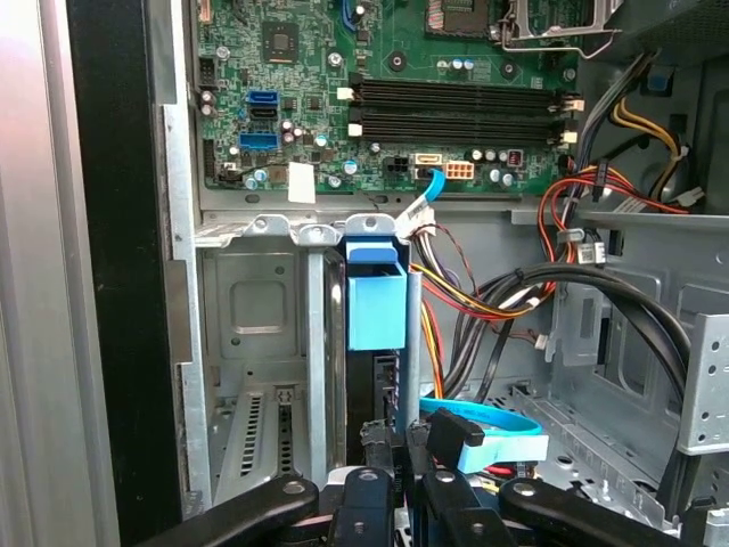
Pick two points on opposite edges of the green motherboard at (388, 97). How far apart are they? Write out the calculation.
Physical span ≈ 22.4 cm
Edge pixels: (199, 97), (553, 97)
Apparent span = 553 − 199 = 354 px
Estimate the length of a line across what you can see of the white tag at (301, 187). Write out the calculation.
Physical span ≈ 2.1 cm
Edge pixels: (301, 163), (301, 202)
Apparent span = 202 − 163 = 39 px
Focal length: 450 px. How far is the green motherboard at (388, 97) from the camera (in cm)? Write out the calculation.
Depth = focal length × physical span / apparent span = 450 × 22.4 / 354 = 28.5 cm
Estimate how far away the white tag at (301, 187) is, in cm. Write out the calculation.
Depth = focal length × physical span / apparent span = 450 × 2.1 / 39 = 24.2 cm
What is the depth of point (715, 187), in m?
0.32
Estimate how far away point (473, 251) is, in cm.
32.5
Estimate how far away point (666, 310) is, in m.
0.22
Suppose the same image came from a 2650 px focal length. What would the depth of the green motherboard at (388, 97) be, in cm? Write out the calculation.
Depth = focal length × physical span / apparent span = 2650 × 22.4 / 354 = 167.7 cm
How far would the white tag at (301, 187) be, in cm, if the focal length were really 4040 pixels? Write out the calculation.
Depth = focal length × physical span / apparent span = 4040 × 2.1 / 39 = 217.5 cm
